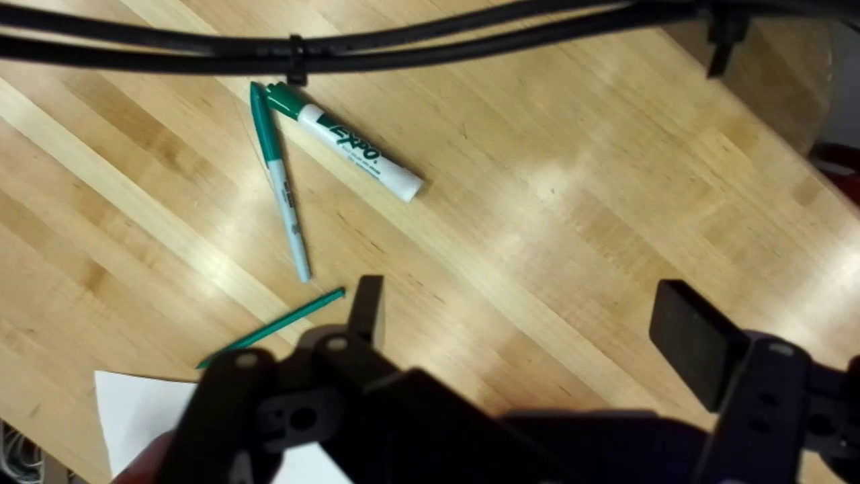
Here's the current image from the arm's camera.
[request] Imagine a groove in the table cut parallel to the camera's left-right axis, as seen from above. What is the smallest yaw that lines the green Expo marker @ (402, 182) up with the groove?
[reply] approximately 34°
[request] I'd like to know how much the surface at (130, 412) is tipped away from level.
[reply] approximately 1°
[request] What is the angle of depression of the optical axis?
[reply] approximately 72°
